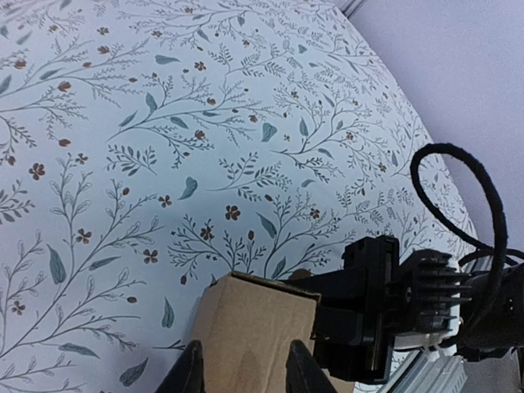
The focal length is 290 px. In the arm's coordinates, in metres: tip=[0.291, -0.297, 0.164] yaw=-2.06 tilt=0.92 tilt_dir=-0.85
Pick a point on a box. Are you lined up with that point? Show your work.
Box: pixel (249, 319)
Going straight down, the gripper lands at: (212, 345)
Offset right in the image ≈ 0.018 m
Offset up in the image ≈ 0.013 m
Image right, in the arm's axes = (cos(yaw), sin(yaw)) = (cos(-2.06), sin(-2.06)) = (-0.470, -0.883)
Image up, in the arm's axes = (-sin(yaw), cos(yaw)) = (0.883, -0.470)
Move = offset right × image right + offset up × image up = 0.018 × (-0.470, -0.883) + 0.013 × (0.883, -0.470) = (0.003, -0.022) m
New position = tip + move = (0.291, -0.297) + (0.003, -0.022) = (0.294, -0.319) m
Distance to move = √(0.003² + (-0.022)²) = 0.022 m
Lined up (within 0.02 m)? 0.022 ≥ 0.02, so no
